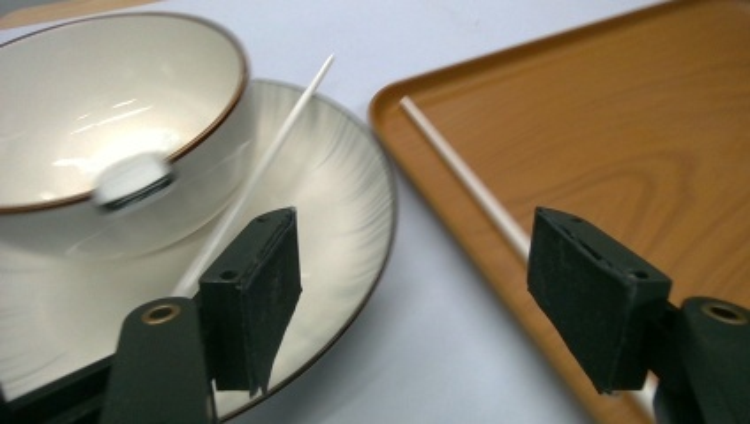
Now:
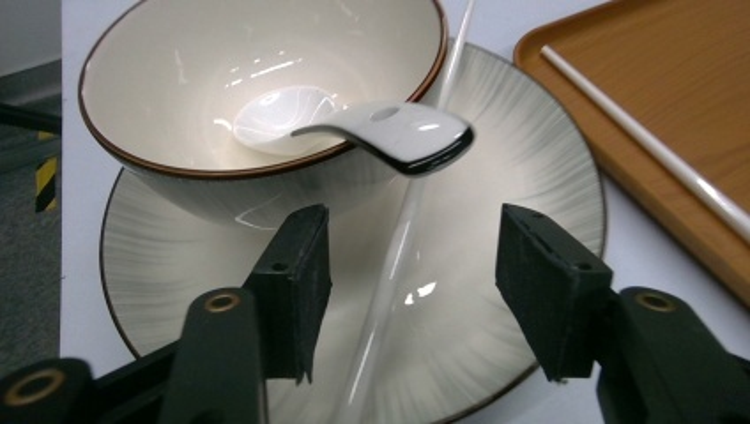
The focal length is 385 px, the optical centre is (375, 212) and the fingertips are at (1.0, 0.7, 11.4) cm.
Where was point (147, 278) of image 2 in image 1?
out of view
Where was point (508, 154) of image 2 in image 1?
[343, 193]
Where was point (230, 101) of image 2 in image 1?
[81, 144]
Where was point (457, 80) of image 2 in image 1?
[307, 128]
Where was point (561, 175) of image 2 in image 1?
[374, 213]
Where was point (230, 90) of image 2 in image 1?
[79, 136]
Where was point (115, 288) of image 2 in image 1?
out of view
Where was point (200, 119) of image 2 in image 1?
[41, 162]
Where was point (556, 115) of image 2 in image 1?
[377, 159]
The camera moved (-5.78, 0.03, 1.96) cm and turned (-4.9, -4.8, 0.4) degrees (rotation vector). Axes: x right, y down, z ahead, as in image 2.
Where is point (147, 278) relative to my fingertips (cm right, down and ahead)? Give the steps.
In image 1: out of view, so can't triangulate
Depth ~ 13.5 cm
Right of the camera = (x - centre x) * depth / focal length = (147 - 375) * 13.5 / 385 = -8.0 cm
Down from the camera = (y - centre y) * depth / focal length = (278 - 212) * 13.5 / 385 = 2.3 cm
From the fingertips = (right, down, depth) - fingertips = (-8.0, 2.3, 13.5) - (1.0, 0.7, 11.4) = (-9.0, 1.6, 2.1) cm
Between the fingers? no
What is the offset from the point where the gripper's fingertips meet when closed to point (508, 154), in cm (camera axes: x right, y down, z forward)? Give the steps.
In image 1: (343, 193)
Lens distortion: small
Without the rotation = (343, 193) rotated by (4.9, 4.8, -0.4) degrees = (375, 160)
Disparity in x = 375 - 508 = -133 px
Pixels from centre = 375 - 375 = 0 px
Depth = (focal length * move right - pixels from centre * move ahead) / disparity = (385 * (-5.78) - 0 * 1.96) / (-133) = (-2225.3 - 0) / (-133) = -2225.3 / (-133) = 16.7 cm
Right of the camera = (x - centre x) * depth / focal length = (508 - 375) * 16.7 / 385 = 5.8 cm
Down from the camera = (y - centre y) * depth / focal length = (154 - 212) * 16.7 / 385 = -2.5 cm
From the fingertips = (right, down, depth) - fingertips = (5.8, -2.5, 16.7) - (1.0, 0.7, 11.4) = (4.8, -3.2, 5.3) cm
Between the fingers? no
